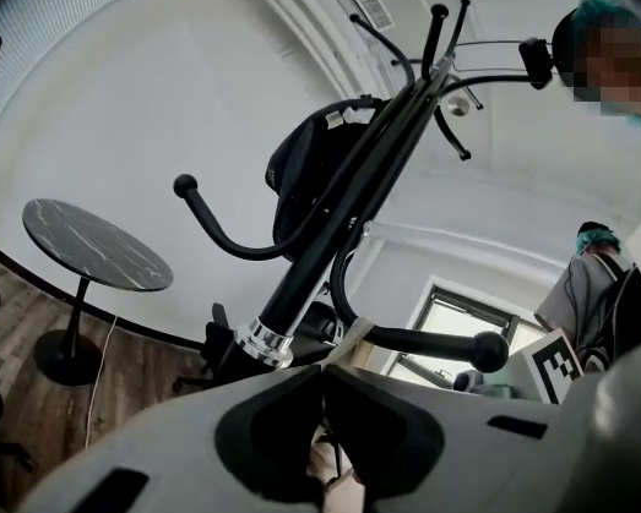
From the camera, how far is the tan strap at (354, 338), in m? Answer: Roughly 0.109 m.
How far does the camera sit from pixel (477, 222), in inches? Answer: Roughly 62.4 in.
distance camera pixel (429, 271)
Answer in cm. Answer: Roughly 175.5 cm.
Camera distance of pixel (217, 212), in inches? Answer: Roughly 51.4 in.
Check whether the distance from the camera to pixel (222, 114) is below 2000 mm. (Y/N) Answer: Y.
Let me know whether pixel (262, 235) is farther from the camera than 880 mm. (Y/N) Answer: Y.
